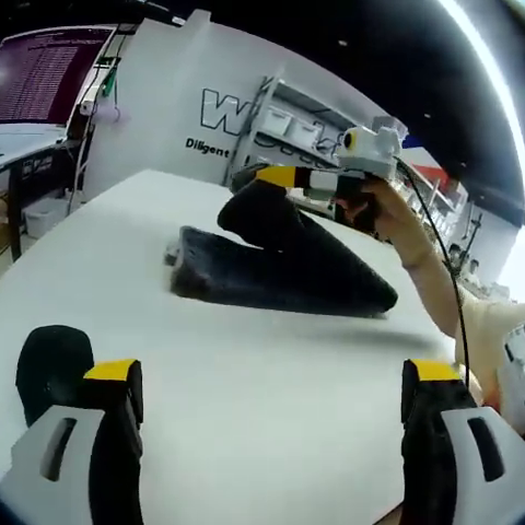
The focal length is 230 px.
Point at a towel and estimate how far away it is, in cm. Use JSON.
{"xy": [283, 263], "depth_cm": 38.1}
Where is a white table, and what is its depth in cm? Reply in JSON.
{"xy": [245, 416], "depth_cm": 14.6}
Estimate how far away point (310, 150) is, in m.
2.163
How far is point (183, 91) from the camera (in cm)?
192.9
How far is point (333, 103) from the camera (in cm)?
254.2
